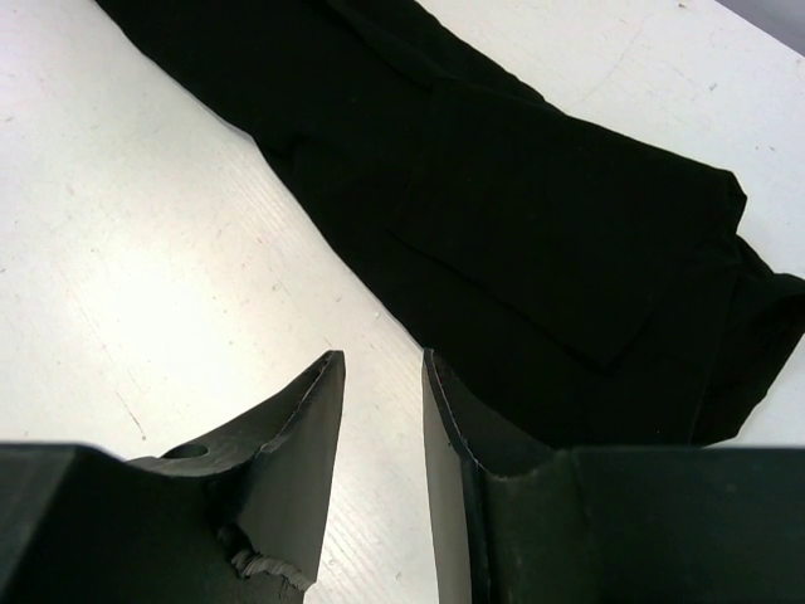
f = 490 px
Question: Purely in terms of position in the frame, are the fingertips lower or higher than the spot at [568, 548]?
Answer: higher

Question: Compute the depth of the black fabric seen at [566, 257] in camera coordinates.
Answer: about 30.3 cm

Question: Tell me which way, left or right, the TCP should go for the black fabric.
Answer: right

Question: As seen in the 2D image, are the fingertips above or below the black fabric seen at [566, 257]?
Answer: below

